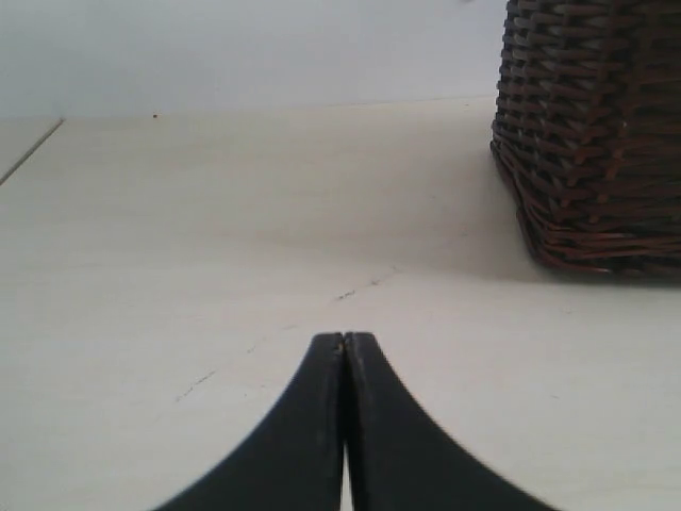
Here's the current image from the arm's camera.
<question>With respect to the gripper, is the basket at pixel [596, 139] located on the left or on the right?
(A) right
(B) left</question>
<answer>(A)</answer>
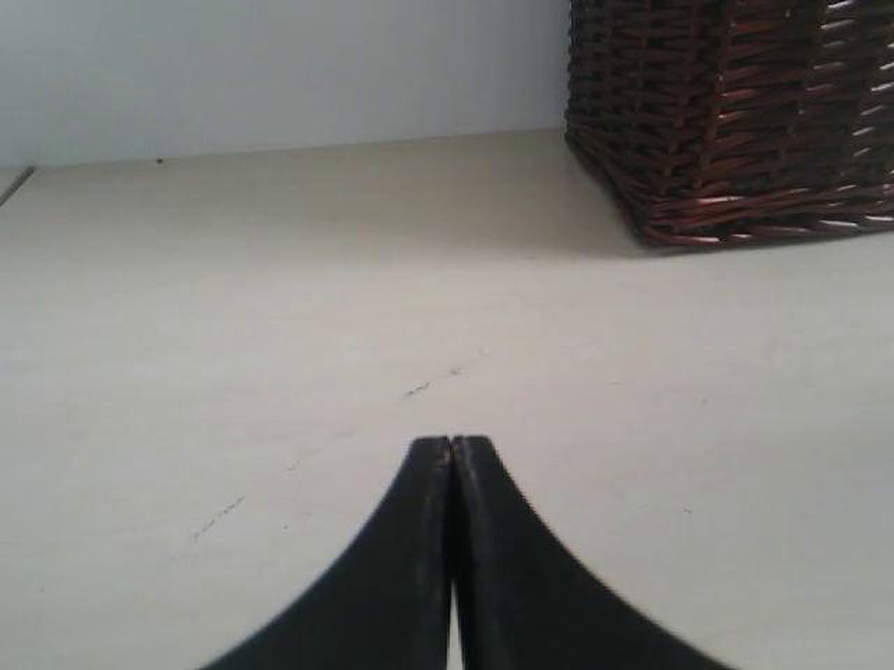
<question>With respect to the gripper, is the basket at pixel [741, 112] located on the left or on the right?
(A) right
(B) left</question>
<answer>(A)</answer>
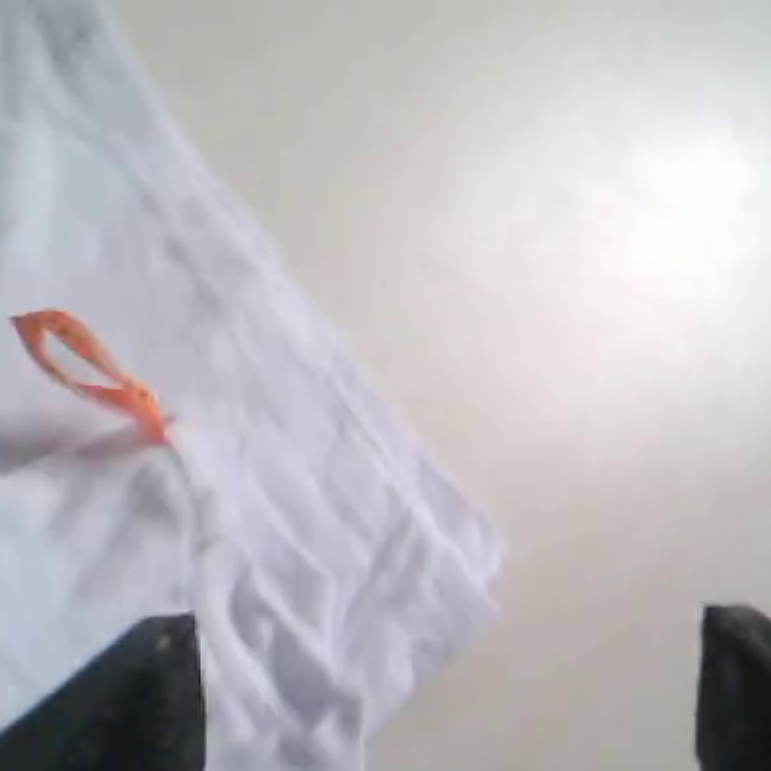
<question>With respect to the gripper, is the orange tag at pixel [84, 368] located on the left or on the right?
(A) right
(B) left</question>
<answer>(B)</answer>
